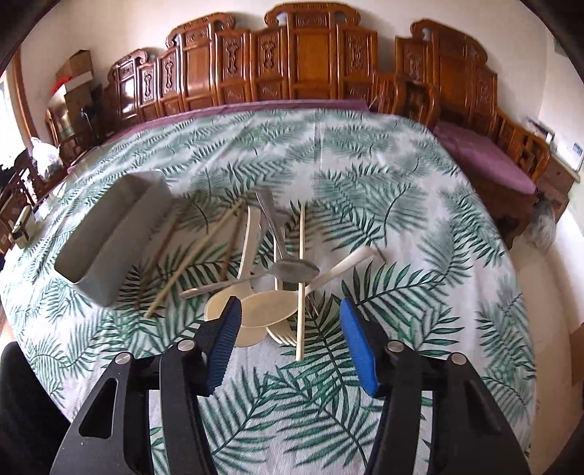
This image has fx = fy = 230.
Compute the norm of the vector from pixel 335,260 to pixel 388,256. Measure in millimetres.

I get 60mm.

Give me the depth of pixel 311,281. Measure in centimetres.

Around 21.3cm.

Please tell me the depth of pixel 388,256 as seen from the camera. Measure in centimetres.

I'd estimate 22.8cm.

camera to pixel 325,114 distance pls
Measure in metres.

Roughly 0.531m.

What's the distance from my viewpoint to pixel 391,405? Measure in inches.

That's 1.9in.

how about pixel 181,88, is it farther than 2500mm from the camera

No.

